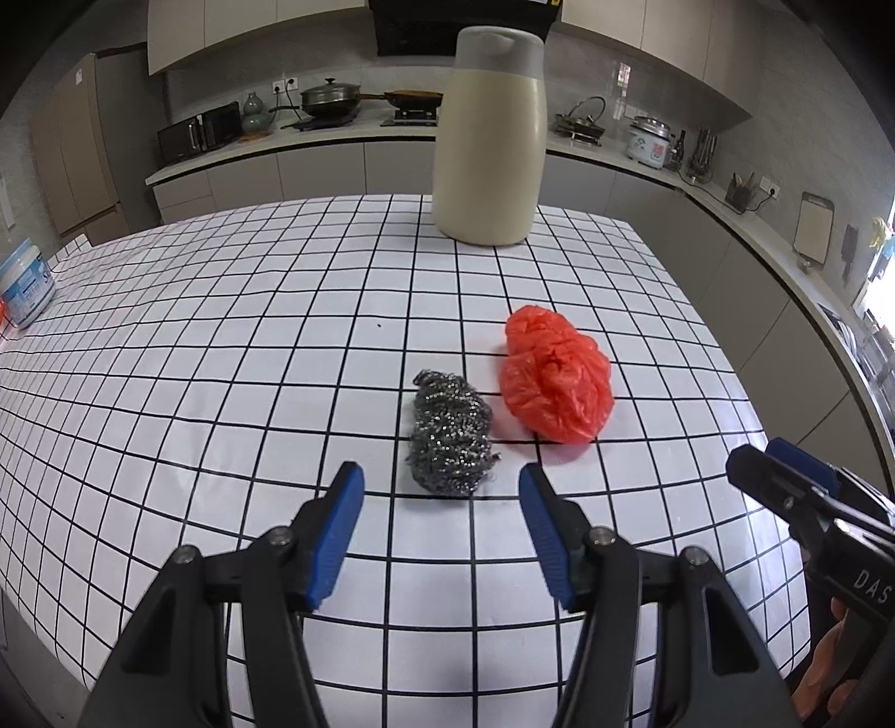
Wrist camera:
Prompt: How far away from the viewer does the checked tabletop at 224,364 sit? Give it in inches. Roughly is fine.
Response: about 10 in

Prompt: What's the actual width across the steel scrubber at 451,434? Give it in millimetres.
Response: about 45 mm

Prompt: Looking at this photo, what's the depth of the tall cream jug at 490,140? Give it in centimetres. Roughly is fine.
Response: about 28 cm

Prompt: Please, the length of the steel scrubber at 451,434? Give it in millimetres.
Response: about 70 mm

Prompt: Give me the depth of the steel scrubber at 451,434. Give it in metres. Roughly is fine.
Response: about 0.18 m

